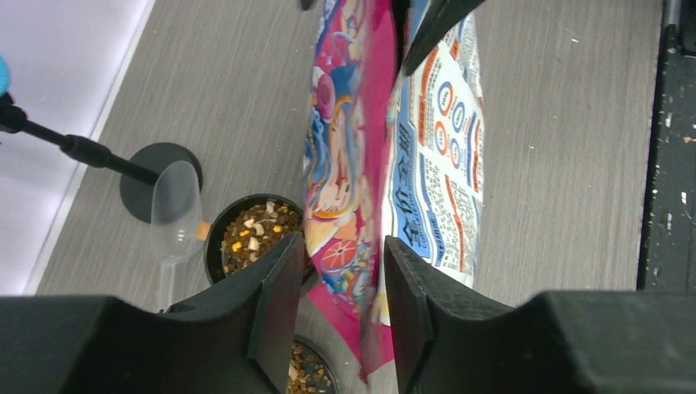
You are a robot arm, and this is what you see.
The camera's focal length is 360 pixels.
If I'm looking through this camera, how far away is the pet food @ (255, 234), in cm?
39.9
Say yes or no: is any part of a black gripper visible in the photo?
Yes
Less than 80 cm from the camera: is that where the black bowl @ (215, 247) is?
Yes
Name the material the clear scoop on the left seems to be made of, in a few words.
Clear plastic
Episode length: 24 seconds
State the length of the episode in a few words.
24 seconds
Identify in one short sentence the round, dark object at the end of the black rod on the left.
It looks like the round base of a stand.
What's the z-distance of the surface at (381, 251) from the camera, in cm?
15.7
